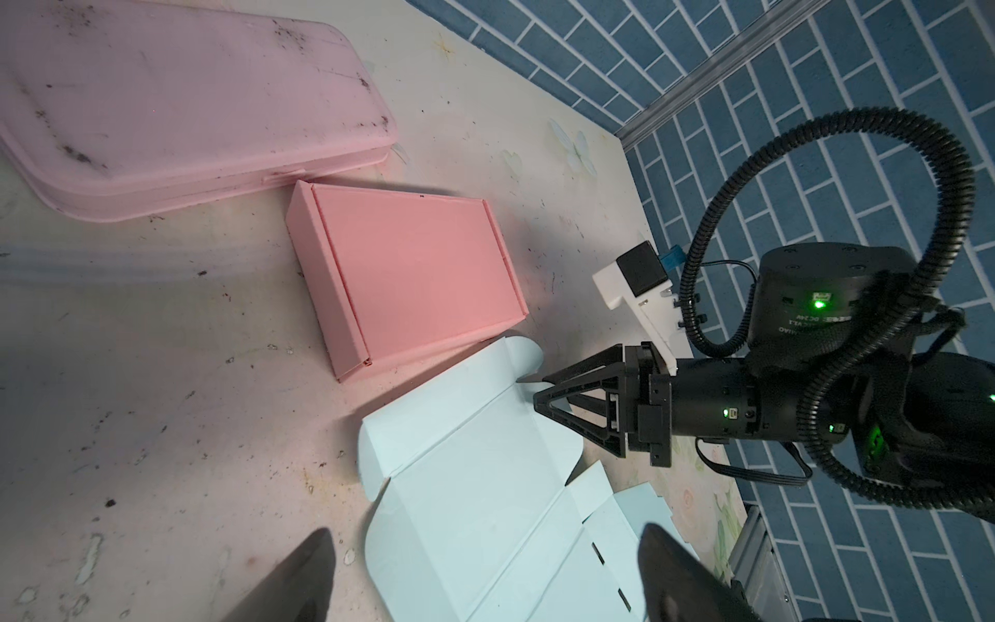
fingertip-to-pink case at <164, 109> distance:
23.7 cm
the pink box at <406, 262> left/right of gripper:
left
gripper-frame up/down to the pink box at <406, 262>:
up: 2.8 cm
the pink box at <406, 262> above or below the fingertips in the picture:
above
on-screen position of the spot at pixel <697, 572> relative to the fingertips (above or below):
below
